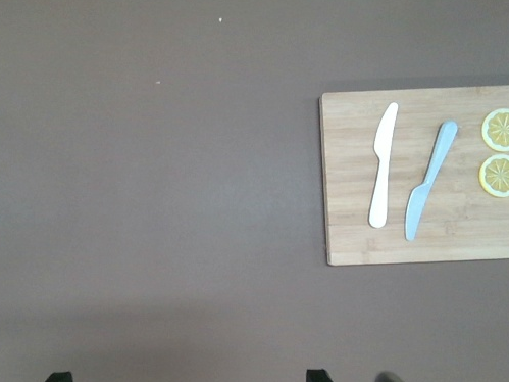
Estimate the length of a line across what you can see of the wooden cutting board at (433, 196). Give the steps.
Actual size ≈ 23.7 cm
Opposite edges: (429, 89), (436, 261)
Apparent size = √((436 - 429)² + (261 - 89)²) = 172 px
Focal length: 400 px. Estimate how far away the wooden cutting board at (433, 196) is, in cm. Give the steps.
Depth = focal length × actual size / apparent size = 400 × 23.7 / 172 = 55.1 cm
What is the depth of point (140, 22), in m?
0.563
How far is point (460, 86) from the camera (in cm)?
55.2
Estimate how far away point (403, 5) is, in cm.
55.7
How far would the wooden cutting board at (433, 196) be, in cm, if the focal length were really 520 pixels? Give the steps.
Depth = focal length × actual size / apparent size = 520 × 23.7 / 172 = 71.7 cm
